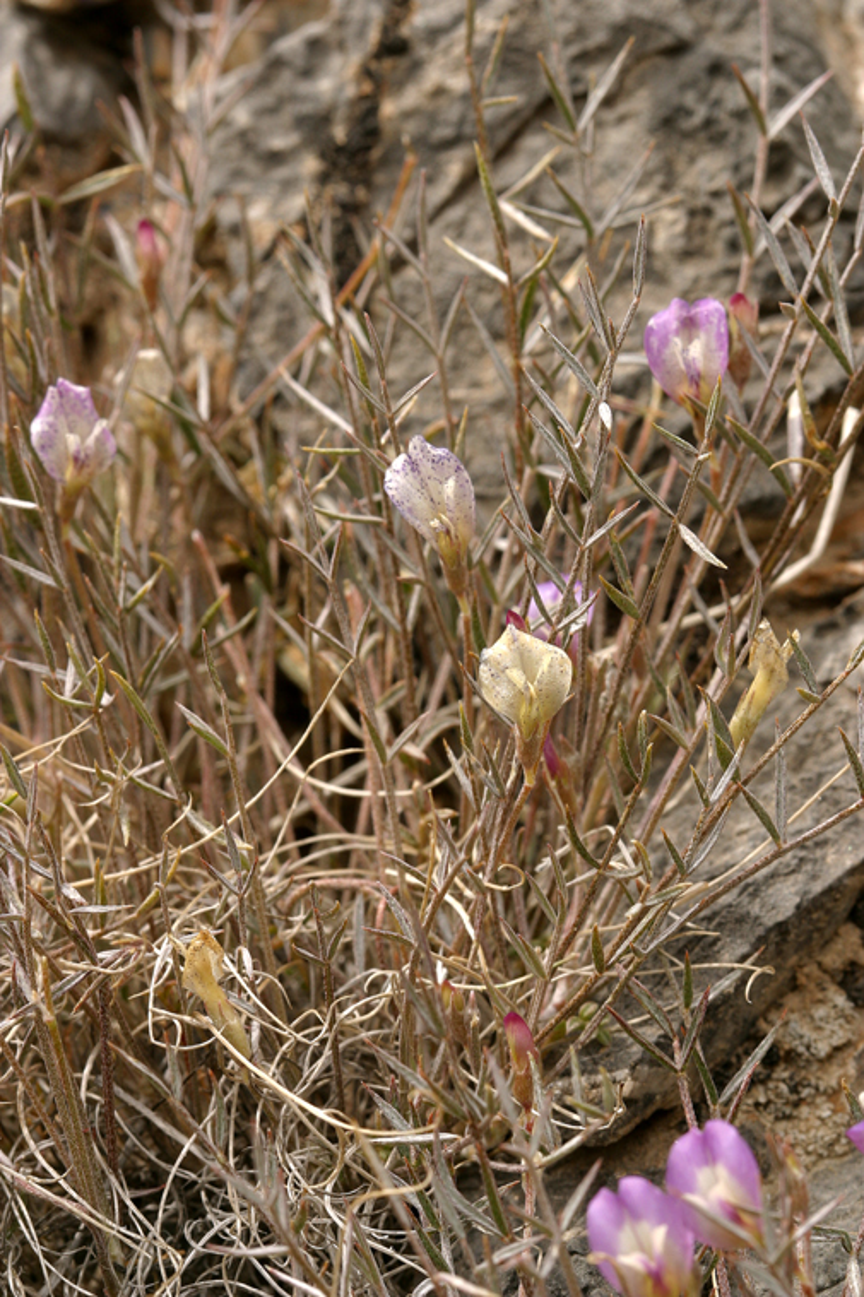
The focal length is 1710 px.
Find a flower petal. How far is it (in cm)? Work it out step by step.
Location: (717, 1184)
Endpoints: (698, 1131), (738, 1248)
Size in pixels = sqrt((738 - 698)^2 + (1248 - 1131)^2) = 124 px
Physical size ≈ 1.5 cm
Distance = focal length * physical size / size in pixels = 1710 * 1.5 / 124 = 20.7 cm
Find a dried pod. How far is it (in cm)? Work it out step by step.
Location: (211, 989)
Endpoints: (192, 938), (243, 1056)
Size in pixels = sqrt((243 - 192)^2 + (1056 - 938)^2) = 129 px
Physical size ≈ 1.8 cm
Distance = focal length * physical size / size in pixels = 1710 * 1.8 / 129 = 23.9 cm
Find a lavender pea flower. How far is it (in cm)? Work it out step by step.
Location: (435, 503)
Endpoints: (411, 440), (464, 598)
Size in pixels = sqrt((464 - 411)^2 + (598 - 440)^2) = 167 px
Physical size ≈ 2.3 cm
Distance = focal length * physical size / size in pixels = 1710 * 2.3 / 167 = 23.6 cm
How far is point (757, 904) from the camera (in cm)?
27.2
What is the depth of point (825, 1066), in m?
0.27
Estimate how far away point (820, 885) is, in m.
0.27
